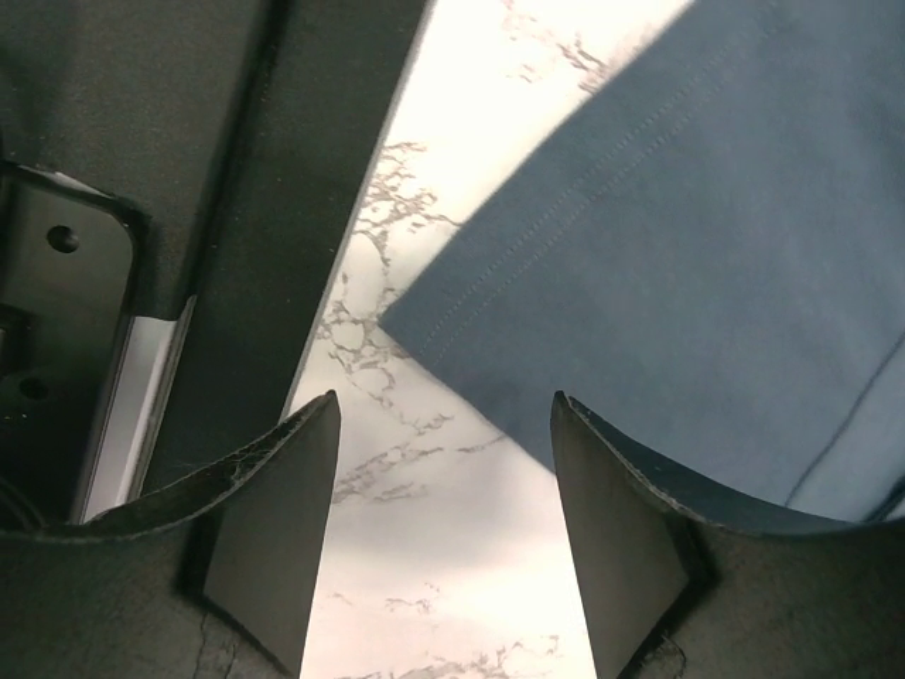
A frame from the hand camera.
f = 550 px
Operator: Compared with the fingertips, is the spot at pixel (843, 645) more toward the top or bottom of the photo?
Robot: Bottom.
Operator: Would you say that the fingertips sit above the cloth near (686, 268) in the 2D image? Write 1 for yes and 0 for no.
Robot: 0.
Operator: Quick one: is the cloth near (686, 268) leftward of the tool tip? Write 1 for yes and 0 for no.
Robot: 0
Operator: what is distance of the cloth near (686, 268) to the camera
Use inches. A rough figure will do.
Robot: Approx. 7 inches.
